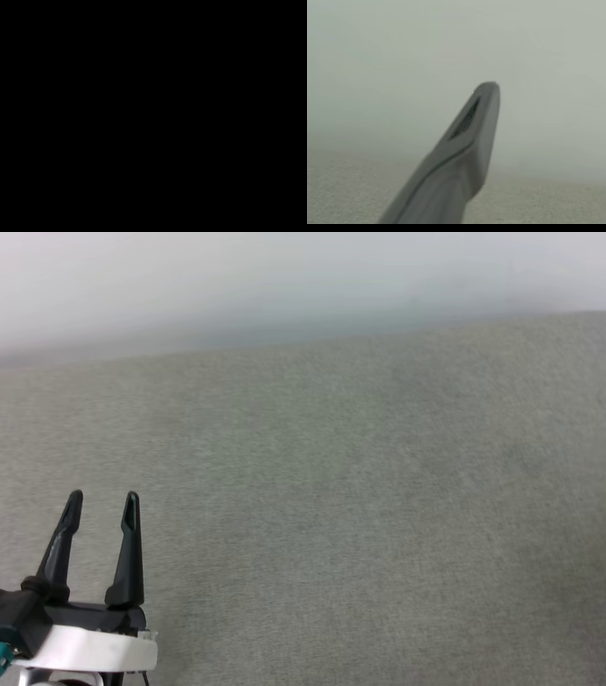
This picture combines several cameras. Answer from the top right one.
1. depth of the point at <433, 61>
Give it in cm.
Roughly 60.7cm.
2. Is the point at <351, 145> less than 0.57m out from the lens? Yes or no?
No
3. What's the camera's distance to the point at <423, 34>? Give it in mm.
Maybe 590mm.
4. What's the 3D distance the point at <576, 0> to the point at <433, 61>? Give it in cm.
My estimate is 25.3cm.
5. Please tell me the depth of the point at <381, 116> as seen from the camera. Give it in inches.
Around 26.8in.
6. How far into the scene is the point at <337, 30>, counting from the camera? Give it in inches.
Depth: 24.5in.
